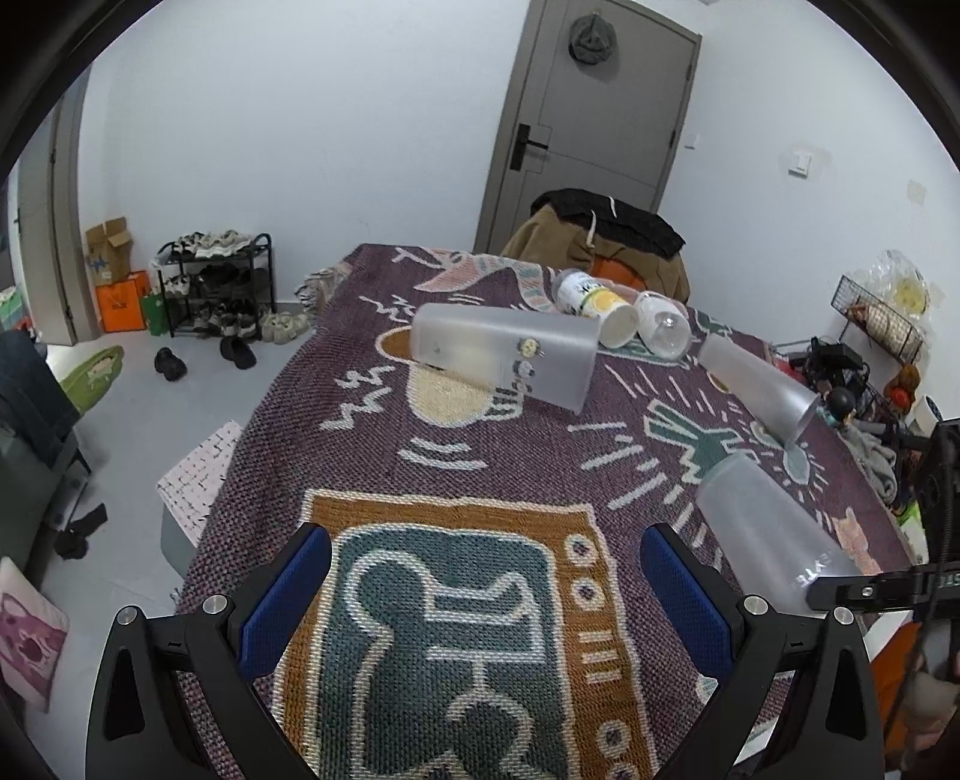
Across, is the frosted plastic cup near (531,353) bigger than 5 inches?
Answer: No.
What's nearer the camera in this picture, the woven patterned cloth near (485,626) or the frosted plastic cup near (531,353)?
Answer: Between the woven patterned cloth near (485,626) and the frosted plastic cup near (531,353), the one more in the foreground is the woven patterned cloth.
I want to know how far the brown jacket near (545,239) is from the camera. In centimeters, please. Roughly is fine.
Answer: Relative to the camera, the brown jacket near (545,239) sits at a depth of 99 centimeters.
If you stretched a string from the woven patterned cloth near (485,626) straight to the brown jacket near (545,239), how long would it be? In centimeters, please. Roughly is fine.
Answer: Between the woven patterned cloth near (485,626) and the brown jacket near (545,239), the distance is 106 centimeters.
